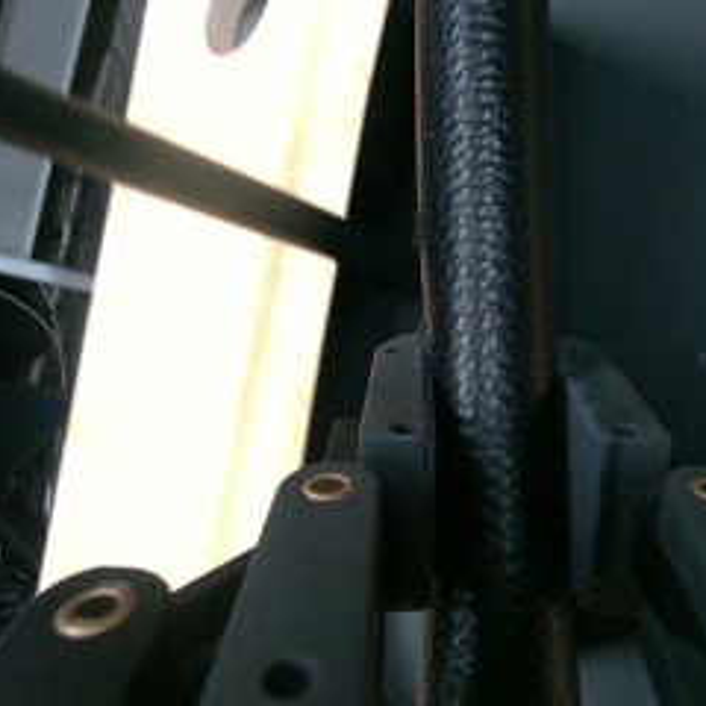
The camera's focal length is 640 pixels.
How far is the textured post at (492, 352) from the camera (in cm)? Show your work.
Physical size ≈ 1.8 cm
Opposite edges: (428, 354), (551, 352)
Size in pixels = √((551 − 428)² + (354 − 352)²) = 123 px
Distance = focal length × physical size ÷ size in pixels = 640 × 1.8 ÷ 123 = 9.4 cm
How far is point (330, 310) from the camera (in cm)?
18.3
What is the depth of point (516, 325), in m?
0.093
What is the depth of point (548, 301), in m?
0.096
